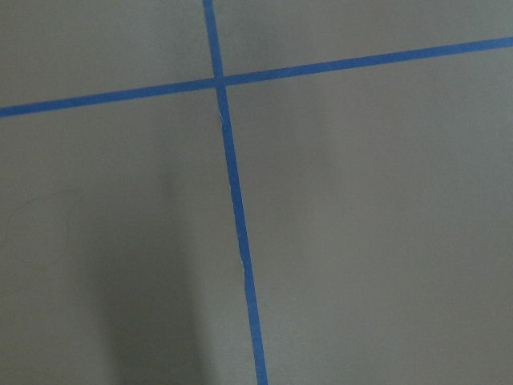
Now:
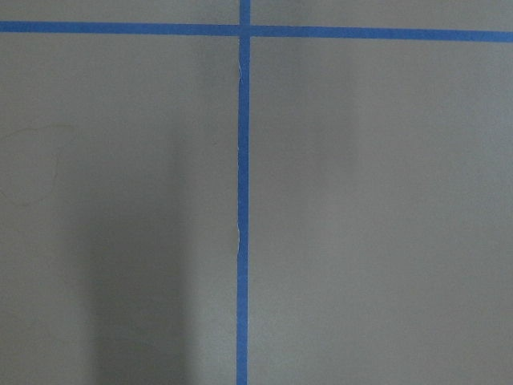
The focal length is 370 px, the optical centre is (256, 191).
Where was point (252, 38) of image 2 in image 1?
[227, 87]
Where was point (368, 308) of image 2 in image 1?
[373, 316]
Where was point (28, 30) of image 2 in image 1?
[27, 111]
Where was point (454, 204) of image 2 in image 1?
[436, 207]
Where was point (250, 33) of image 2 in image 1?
[225, 83]
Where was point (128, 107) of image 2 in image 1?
[125, 166]
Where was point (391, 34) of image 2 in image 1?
[351, 64]
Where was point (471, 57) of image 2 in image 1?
[427, 72]
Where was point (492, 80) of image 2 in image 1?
[450, 89]
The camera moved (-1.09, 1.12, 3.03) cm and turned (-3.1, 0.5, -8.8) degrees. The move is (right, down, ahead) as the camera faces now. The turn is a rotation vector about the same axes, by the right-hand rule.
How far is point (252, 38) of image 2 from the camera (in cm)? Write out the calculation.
Same point in image 1: (227, 87)
Lens distortion: small
Without the rotation = (227, 87) rotated by (3.1, -0.5, 8.8) degrees = (241, 62)
Disparity in y = 62 - 38 = 24 px
Pixels from centre = 62 - 191 = -129 px
Depth = (focal length * move down - pixels from centre * move ahead) / disparity = (370 * 1.12 - (-129) * 3.03) / 24 = (414.4 - (-390.87)) / 24 = 805.27 / 24 = 33.6 cm
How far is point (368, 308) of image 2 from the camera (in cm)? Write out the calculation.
Same point in image 1: (373, 316)
Lens distortion: small
Without the rotation = (373, 316) rotated by (3.1, -0.5, 8.8) degrees = (349, 310)
Disparity in x = 349 - 368 = -19 px
Pixels from centre = 349 - 256 = 93 px
Depth = (focal length * move right - pixels from centre * move ahead) / disparity = (370 * (-1.09) - 93 * 3.03) / (-19) = (-403.3 - 281.79) / (-19) = -685.09 / (-19) = 36.1 cm
